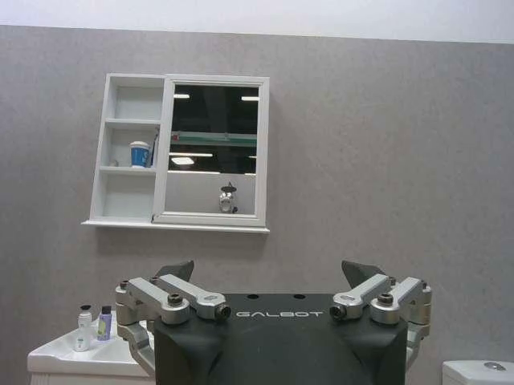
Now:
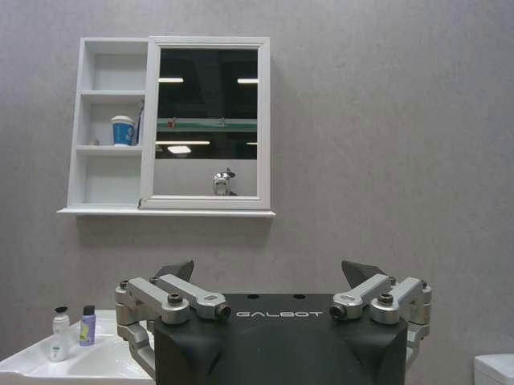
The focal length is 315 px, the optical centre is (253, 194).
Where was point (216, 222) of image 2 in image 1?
[218, 236]
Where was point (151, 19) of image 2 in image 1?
[167, 57]
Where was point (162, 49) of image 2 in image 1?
[176, 85]
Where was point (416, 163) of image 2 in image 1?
[395, 188]
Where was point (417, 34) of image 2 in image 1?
[398, 76]
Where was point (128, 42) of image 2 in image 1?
[147, 77]
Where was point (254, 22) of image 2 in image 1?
[256, 62]
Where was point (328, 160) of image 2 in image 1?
[318, 183]
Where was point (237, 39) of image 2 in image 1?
[241, 78]
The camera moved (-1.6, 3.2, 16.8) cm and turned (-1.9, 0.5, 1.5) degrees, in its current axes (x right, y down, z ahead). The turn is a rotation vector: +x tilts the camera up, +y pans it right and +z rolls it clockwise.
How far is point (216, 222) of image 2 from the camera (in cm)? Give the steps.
Same point in image 1: (218, 236)
Lens distortion: small
Without the rotation = (218, 236) rotated by (1.9, -0.5, -1.5) degrees = (216, 226)
Shift in y = 226 - 222 = 4 px, too small to triangulate
Depth by eye: about 118.0 cm
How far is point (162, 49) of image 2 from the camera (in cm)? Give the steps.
Same point in image 1: (176, 85)
Lens distortion: small
Without the rotation = (176, 85) rotated by (1.9, -0.5, -1.5) degrees = (169, 75)
Shift in y = 75 - 49 = 26 px
Pixels from centre = 75 - 194 = -119 px
Depth = (focal length * move down - pixels from centre * move ahead) / shift = (315 * 3.2 - (-119) * 16.8) / 26 = (1008 - (-1999.2)) / 26 = 3007.2 / 26 = 115.7 cm
